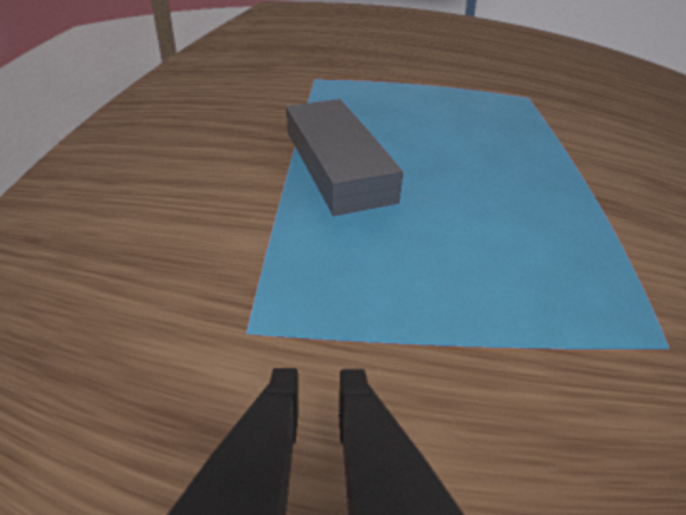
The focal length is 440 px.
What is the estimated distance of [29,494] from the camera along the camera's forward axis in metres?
0.153

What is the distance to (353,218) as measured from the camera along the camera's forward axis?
303 mm

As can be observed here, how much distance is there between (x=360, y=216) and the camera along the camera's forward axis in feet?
0.999

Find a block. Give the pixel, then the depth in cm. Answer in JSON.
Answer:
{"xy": [343, 158], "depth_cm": 30.8}

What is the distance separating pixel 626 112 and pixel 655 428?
481 mm

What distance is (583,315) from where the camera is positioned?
24.4 centimetres

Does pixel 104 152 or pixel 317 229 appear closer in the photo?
pixel 317 229

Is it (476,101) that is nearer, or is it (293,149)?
(293,149)

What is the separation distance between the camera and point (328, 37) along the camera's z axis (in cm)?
63.9

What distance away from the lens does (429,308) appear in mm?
246

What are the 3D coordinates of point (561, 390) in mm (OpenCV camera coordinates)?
(117, 69, 207)

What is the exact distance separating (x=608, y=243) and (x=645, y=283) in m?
0.043

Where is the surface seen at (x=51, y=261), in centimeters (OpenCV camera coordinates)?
(-21.0, 0.0, 26.9)

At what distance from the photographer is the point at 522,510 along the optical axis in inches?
6.37

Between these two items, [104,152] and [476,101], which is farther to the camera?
[476,101]

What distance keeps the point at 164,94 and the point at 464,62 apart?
0.405m

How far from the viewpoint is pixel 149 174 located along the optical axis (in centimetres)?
34.6

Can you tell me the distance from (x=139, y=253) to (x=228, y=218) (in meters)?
0.067
